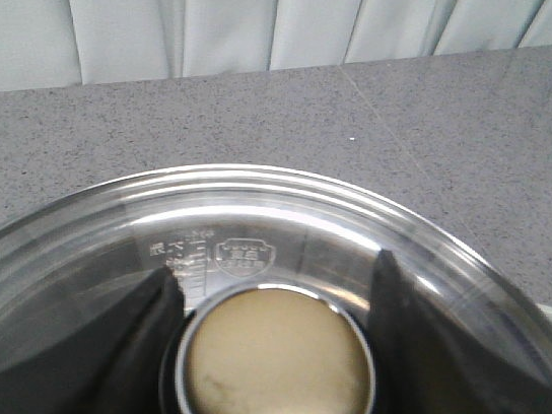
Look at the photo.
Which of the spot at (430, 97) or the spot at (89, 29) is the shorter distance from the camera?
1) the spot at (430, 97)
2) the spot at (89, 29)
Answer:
2)
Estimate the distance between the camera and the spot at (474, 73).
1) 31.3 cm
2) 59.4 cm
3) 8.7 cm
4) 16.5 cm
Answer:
2)
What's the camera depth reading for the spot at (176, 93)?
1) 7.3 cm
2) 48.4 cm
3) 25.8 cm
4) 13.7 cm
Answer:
2)
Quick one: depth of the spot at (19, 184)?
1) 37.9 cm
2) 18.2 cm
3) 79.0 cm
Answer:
1)
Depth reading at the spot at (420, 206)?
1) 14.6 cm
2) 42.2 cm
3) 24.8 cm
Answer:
2)
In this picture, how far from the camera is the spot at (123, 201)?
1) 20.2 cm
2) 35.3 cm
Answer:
1)
